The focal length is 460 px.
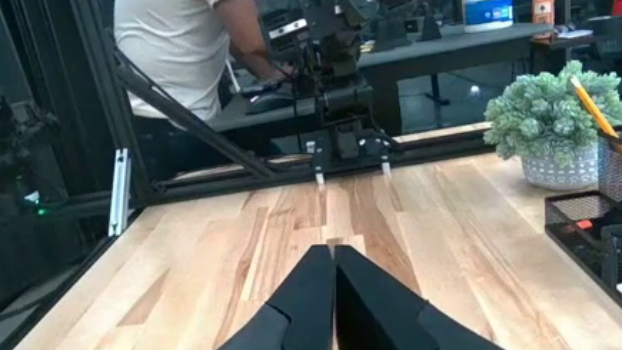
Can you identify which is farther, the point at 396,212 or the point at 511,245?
the point at 396,212

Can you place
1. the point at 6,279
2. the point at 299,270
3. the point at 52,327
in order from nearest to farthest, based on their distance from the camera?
1. the point at 299,270
2. the point at 52,327
3. the point at 6,279

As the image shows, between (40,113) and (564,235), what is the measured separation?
906mm

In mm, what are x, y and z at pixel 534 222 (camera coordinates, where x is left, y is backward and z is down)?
(-236, -500, 50)

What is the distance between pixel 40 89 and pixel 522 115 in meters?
2.61

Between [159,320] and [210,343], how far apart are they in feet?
0.25

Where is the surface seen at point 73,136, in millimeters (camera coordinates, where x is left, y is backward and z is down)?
(1358, -2595, -220)

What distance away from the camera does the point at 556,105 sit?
507mm

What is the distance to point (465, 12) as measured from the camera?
1.12 meters

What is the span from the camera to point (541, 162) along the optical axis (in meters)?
0.54

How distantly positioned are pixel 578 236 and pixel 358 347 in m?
0.41

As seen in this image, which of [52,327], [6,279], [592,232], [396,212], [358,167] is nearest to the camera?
[592,232]

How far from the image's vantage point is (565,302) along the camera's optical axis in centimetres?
37.0

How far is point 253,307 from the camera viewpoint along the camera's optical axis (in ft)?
1.44

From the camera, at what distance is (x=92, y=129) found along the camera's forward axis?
2.63 m

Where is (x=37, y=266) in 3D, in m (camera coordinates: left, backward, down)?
(1.397, -2.296, 0.468)

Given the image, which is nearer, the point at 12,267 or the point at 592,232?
the point at 592,232

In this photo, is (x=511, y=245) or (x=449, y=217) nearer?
(x=511, y=245)

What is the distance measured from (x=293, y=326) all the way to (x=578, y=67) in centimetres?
60.2

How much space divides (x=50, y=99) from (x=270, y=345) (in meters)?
2.86

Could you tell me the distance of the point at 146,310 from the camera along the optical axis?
465 millimetres

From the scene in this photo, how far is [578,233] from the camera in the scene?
42.1 cm

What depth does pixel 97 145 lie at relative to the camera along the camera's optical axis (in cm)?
265.0
